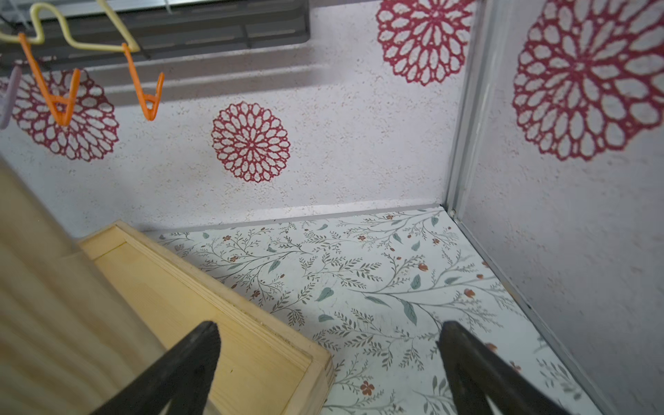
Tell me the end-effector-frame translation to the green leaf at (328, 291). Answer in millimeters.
Move the gripper 3 mm to the left, 201 mm down and 216 mm forward.

